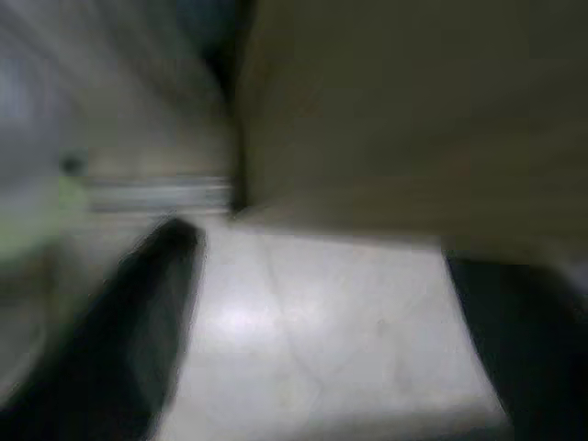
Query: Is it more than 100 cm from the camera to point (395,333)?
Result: No
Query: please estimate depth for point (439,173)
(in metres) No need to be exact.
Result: About 0.07 m
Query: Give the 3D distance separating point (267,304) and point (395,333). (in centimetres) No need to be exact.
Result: About 26 cm
